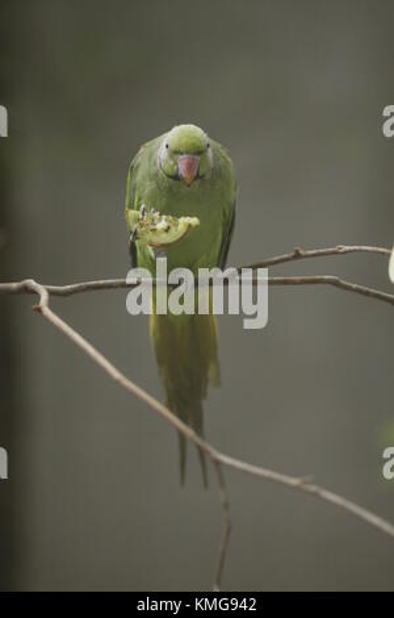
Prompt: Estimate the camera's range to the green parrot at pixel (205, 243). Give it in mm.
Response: about 1144 mm

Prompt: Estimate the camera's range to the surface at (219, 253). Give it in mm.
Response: about 1161 mm

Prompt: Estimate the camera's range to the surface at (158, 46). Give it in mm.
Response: about 1292 mm

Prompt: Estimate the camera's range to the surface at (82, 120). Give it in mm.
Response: about 1348 mm

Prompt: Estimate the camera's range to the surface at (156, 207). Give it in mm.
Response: about 1119 mm

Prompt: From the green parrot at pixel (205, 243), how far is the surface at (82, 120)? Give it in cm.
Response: about 30.4 cm

